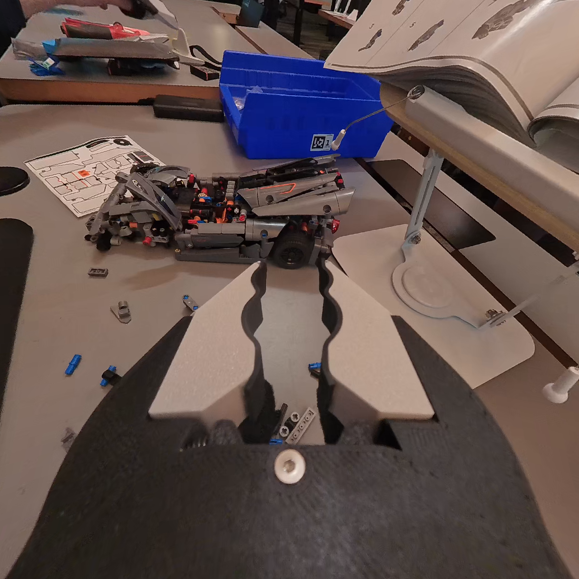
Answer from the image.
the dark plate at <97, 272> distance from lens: 0.271 m
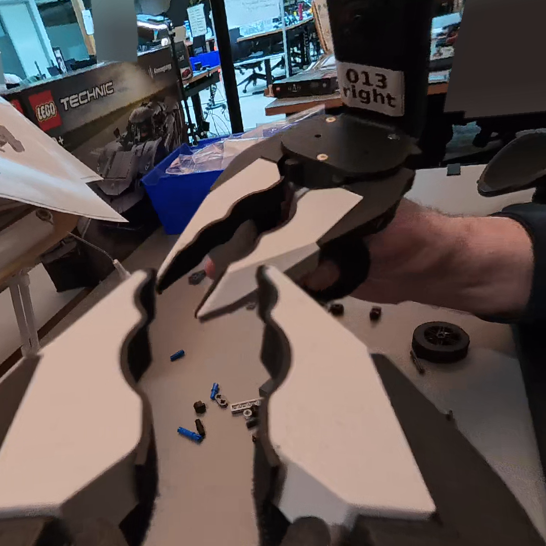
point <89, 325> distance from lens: 0.095 m
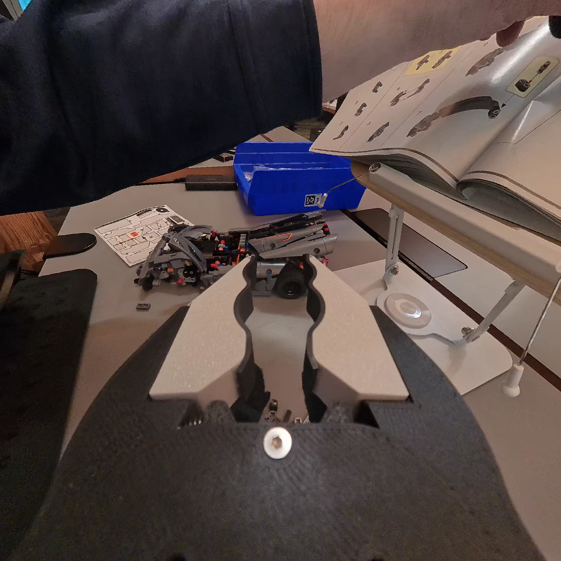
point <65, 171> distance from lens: 0.193 m
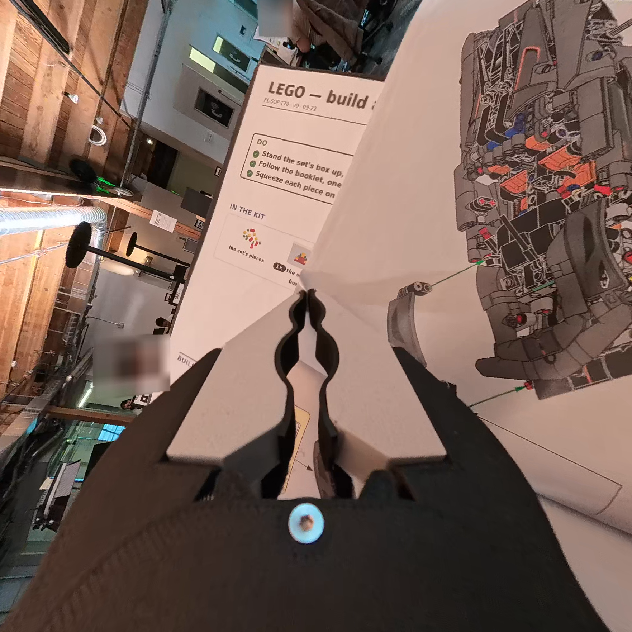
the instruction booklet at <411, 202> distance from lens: 0.150 m
